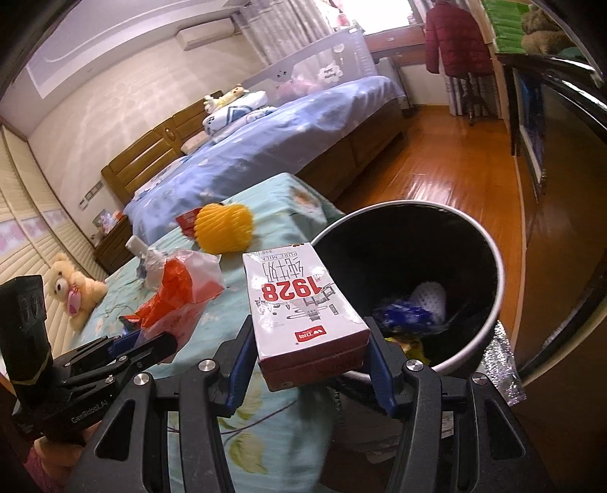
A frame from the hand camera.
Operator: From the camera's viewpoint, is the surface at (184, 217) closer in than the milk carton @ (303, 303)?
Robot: No
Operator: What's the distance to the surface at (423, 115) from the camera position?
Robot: 175.7 cm
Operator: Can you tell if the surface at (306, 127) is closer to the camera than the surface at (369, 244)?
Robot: No
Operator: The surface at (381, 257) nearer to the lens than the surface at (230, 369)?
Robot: No
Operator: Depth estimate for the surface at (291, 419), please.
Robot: 13.2 cm
